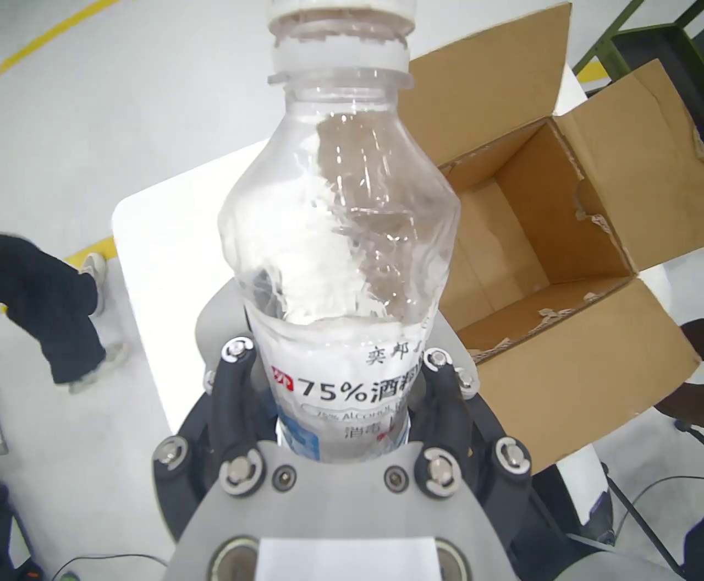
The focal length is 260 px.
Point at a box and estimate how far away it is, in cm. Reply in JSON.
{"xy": [590, 196], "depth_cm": 32.2}
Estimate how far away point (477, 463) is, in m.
0.074
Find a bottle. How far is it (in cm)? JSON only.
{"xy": [338, 229], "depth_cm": 6.7}
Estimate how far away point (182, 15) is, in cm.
121.2
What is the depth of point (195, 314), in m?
0.491
